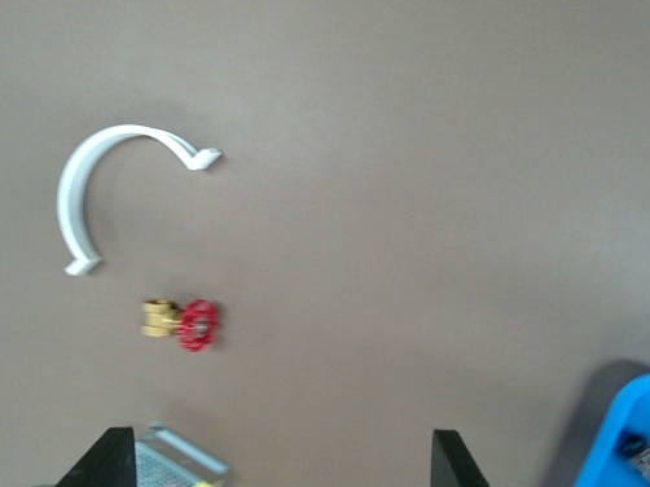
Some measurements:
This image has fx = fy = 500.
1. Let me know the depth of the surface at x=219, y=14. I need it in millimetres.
Around 486 millimetres
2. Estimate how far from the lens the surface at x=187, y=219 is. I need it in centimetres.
Around 51.0 centimetres
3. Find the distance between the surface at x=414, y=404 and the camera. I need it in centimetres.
Around 49.0 centimetres
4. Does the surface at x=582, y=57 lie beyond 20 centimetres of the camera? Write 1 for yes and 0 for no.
1
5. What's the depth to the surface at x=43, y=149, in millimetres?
Around 527 millimetres
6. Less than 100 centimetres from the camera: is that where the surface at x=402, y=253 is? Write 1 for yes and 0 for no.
1
